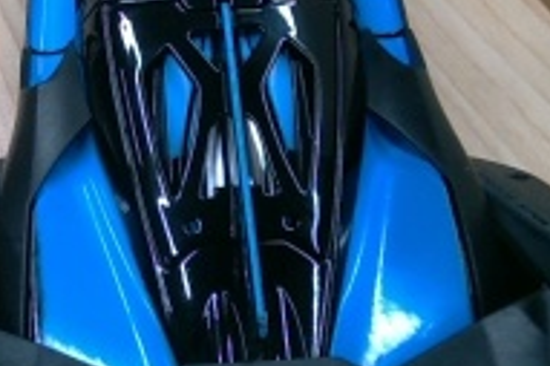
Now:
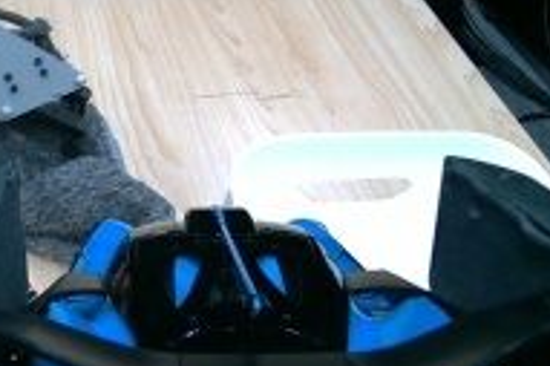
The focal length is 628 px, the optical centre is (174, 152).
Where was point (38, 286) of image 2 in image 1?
out of view
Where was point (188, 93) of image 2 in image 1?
out of view
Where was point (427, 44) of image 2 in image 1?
out of view
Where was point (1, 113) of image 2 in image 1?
out of view
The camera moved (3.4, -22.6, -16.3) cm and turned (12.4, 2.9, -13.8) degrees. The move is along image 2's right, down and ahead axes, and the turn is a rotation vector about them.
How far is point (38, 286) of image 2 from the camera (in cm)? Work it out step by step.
Match in image 1: out of view, so can't triangulate
Depth by eye ≈ 40.1 cm
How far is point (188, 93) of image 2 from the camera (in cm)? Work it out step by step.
Match in image 1: out of view, so can't triangulate
Depth by eye ≈ 54.0 cm
